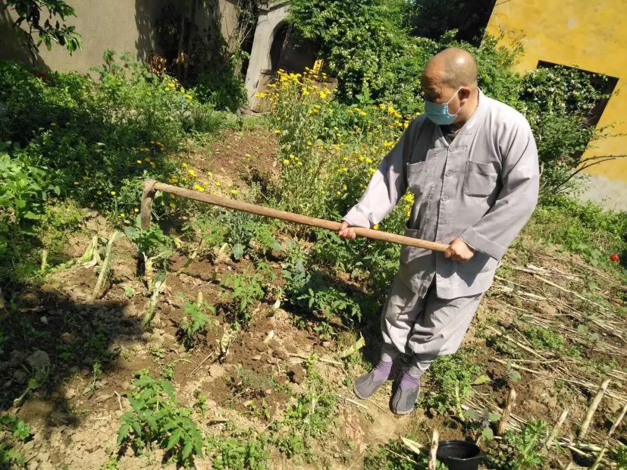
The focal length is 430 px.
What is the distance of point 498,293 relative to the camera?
4.92m

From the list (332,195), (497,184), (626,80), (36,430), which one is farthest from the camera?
(626,80)

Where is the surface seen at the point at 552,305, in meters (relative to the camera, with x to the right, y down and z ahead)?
(2.76, 0.81, 4.95)

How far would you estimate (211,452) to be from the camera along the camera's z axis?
236 cm

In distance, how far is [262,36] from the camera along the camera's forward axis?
1084 centimetres

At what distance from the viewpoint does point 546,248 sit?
640cm

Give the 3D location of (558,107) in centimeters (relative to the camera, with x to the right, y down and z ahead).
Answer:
(529, -275, 928)

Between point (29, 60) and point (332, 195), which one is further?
point (29, 60)

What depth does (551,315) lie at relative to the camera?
4734 mm

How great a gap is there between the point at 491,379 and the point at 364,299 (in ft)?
4.12

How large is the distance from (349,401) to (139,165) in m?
2.97

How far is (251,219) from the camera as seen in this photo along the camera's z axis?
412 cm

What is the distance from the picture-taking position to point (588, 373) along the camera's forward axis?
3.98m

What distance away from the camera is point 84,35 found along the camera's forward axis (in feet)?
22.0

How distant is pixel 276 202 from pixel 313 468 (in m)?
2.90

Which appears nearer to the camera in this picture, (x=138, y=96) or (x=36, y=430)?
(x=36, y=430)

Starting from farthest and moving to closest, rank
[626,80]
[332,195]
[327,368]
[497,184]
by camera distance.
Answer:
[626,80]
[332,195]
[327,368]
[497,184]

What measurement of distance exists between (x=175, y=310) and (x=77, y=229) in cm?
118

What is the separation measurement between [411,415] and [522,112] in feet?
27.1

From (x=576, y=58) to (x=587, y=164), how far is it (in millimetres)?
2256

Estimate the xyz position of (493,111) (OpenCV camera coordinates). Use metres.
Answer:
(1.05, -0.72, 2.51)

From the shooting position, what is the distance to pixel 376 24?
973 centimetres

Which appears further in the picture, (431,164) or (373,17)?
(373,17)
